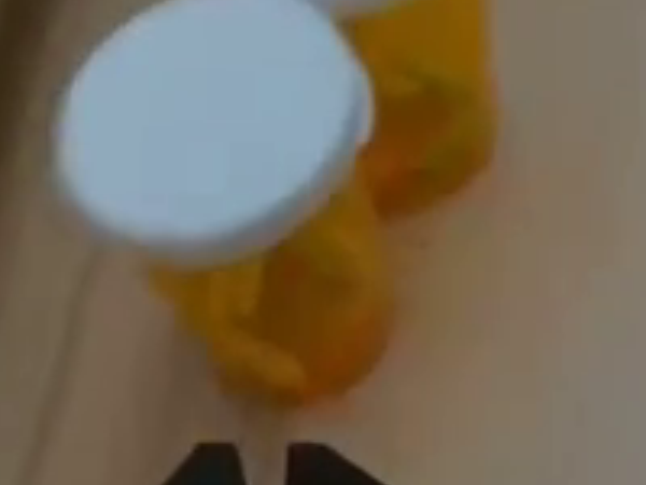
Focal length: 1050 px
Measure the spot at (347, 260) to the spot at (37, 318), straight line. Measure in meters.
about 0.082m
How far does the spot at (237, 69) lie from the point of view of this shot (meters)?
about 0.153m
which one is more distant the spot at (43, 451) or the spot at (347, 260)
the spot at (43, 451)
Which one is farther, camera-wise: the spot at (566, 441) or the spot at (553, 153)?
the spot at (553, 153)
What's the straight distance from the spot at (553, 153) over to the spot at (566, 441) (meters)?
about 0.060m
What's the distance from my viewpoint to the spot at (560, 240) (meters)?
about 0.203m
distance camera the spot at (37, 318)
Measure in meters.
about 0.215m
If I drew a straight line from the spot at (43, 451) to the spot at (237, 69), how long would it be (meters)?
about 0.090m
